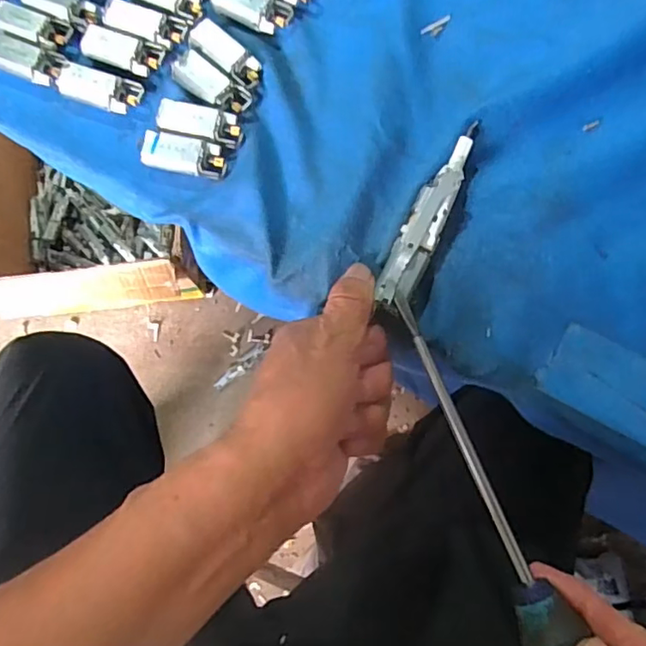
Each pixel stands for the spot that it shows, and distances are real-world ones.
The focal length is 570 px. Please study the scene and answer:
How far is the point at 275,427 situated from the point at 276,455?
1.2cm

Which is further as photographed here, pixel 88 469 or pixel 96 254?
pixel 96 254

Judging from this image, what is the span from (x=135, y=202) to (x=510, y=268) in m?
0.212

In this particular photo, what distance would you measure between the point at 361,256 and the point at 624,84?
183mm

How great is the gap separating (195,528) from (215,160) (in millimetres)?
195

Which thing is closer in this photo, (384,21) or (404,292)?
(404,292)

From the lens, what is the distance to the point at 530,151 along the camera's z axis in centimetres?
31.8

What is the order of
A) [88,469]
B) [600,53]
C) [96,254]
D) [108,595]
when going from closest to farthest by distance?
[108,595], [600,53], [88,469], [96,254]

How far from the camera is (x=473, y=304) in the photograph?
0.303 m

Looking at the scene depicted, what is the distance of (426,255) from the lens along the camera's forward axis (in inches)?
11.58

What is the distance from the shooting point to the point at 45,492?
0.431m

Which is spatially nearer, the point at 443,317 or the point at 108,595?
the point at 108,595

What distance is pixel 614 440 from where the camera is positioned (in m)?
0.293

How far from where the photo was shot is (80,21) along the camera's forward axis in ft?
1.090

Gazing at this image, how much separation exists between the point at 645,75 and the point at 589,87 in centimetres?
3.4

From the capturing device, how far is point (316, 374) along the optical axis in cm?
25.0

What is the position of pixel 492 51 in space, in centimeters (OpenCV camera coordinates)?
(10.0, -16.1, 33.6)

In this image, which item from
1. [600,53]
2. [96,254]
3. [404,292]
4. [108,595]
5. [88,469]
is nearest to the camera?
[108,595]

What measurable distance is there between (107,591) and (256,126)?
0.803 feet

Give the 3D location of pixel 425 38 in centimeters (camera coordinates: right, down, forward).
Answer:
(6.1, -16.9, 33.6)

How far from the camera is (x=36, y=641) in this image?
20.8cm

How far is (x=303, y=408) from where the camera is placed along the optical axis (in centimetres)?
24.2

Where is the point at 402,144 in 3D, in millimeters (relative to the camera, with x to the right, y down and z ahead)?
(45, -101, 321)
